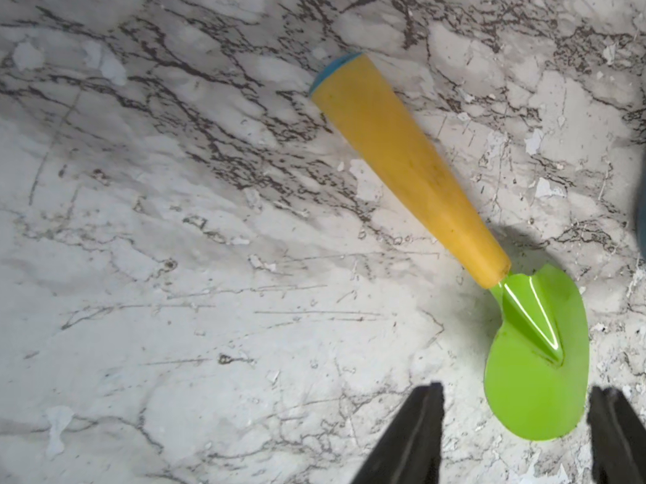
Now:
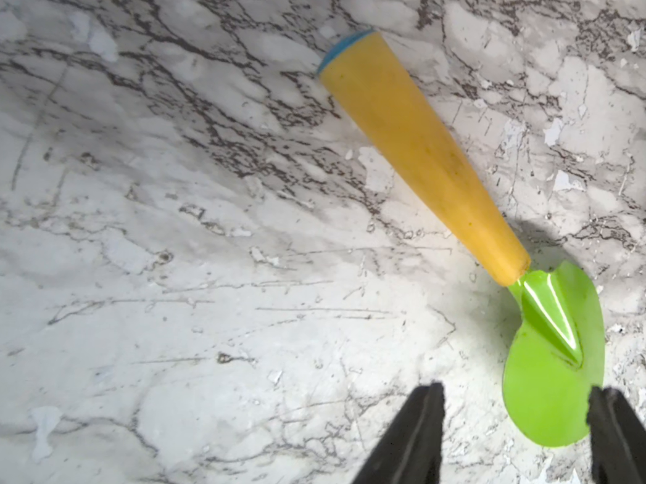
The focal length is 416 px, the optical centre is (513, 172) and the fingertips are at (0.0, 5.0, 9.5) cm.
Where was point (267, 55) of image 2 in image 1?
[264, 76]
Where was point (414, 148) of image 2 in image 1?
[398, 162]
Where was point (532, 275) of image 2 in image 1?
[513, 278]
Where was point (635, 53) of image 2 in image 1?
[610, 66]
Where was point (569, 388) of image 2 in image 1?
[553, 386]
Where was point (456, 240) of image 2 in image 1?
[442, 246]
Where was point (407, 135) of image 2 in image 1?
[392, 150]
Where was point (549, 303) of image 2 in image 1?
[530, 304]
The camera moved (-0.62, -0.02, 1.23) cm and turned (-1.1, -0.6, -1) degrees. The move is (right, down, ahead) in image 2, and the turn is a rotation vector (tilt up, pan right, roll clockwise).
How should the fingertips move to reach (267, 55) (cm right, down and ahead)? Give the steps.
Match in image 1: (264, 76)
Lens distortion: small
With the camera's turn undone = (264, 76) rotated by (1.1, 0.6, 1) degrees = (271, 64)
Disparity in y = 64 − 55 = 9 px, too small to triangulate
Depth ≈ 14.4 cm
Right of the camera ≈ -8.6 cm
Down from the camera ≈ -3.8 cm
Offset = (right, down, depth) − fingertips = (-8.6, -3.8, 14.4) − (0.0, 5.0, 9.5) = (-8.6, -8.8, 4.9) cm
If I closed now, would that point be between the fingertips? no
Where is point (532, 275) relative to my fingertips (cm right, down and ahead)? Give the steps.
Match in image 1: (513, 278)
Lens distortion: small
With the camera's turn undone = (513, 278) rotated by (1.1, 0.6, 1) degrees = (516, 270)
Disparity in x = 516 − 532 = -16 px
Pixels from centre = 516 − 513 = 3 px
Depth = (focal length × move right − pixels from centre × move ahead) / disparity = (416 × (-0.62) − 3 × 1.23) / (-16) = (-257.92 − 3.69) / (-16) = -261.61 / (-16) = 16.4 cm
Right of the camera ≈ 0.7 cm
Down from the camera ≈ 3.8 cm
Offset = (right, down, depth) − fingertips = (0.7, 3.8, 16.4) − (0.0, 5.0, 9.5) = (0.7, -1.2, 6.9) cm
If I closed now, would that point be between the fingertips? no
